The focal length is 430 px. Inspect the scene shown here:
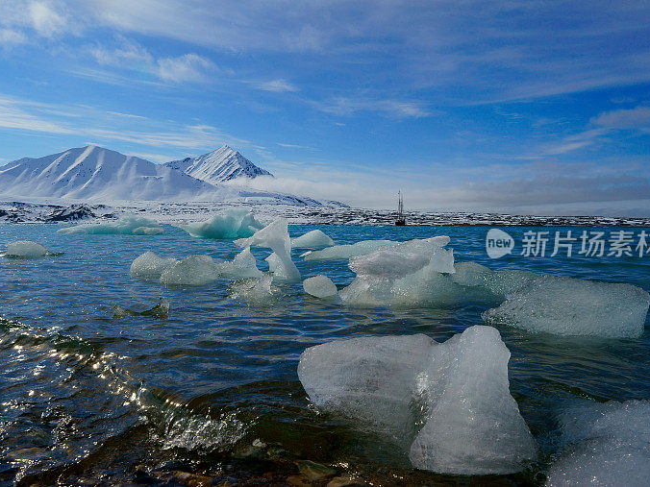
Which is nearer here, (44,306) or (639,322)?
(639,322)

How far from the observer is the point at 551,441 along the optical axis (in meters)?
2.65

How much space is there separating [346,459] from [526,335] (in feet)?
10.9

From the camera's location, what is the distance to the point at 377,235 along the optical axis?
35.2m

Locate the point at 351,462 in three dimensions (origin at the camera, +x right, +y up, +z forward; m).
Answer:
(0.15, -1.24, 2.42)

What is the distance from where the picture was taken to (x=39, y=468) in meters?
2.32

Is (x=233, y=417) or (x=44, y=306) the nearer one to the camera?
(x=233, y=417)

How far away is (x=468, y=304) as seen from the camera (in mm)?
6580

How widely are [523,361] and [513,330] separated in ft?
3.78

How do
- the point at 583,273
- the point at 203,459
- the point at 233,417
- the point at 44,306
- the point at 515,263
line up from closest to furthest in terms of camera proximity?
the point at 203,459, the point at 233,417, the point at 44,306, the point at 583,273, the point at 515,263

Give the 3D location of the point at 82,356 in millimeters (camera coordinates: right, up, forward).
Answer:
(-2349, -1099, 4067)

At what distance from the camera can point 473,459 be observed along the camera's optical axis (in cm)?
240

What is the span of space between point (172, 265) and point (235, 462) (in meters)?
7.21

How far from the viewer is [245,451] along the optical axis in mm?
2541

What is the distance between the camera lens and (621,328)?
5.00 m

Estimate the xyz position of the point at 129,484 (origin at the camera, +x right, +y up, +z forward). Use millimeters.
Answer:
(-1018, -1256, 2193)

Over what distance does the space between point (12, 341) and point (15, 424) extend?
84.5 inches

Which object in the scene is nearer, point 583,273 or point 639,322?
point 639,322

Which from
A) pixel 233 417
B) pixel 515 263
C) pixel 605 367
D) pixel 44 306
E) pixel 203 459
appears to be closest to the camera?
pixel 203 459

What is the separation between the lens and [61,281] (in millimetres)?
8316

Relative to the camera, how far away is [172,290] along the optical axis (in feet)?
25.0

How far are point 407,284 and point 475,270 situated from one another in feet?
5.32

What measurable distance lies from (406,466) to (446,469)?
8.6 inches
